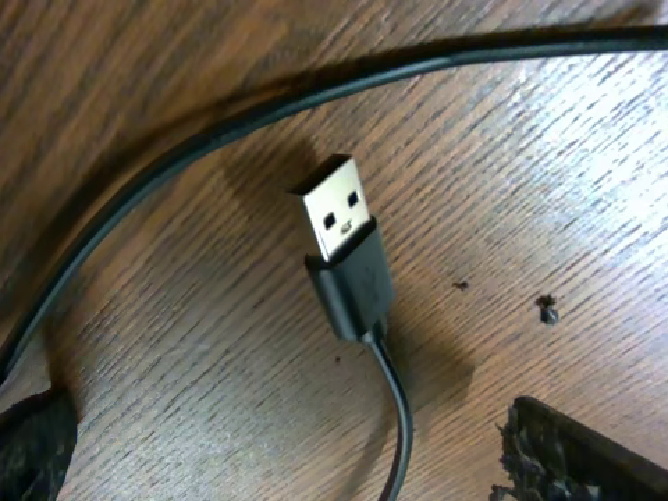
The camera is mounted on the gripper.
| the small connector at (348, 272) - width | 0.5 inches |
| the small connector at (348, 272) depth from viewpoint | 3.0 inches |
